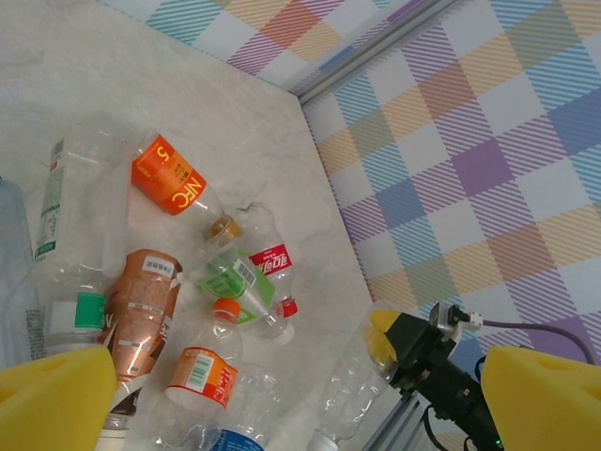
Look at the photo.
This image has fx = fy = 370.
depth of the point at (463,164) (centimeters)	73.2
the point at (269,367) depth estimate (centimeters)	48.0
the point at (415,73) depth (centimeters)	77.7
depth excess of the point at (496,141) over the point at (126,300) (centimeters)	38.7
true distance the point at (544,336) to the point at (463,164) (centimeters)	35.0
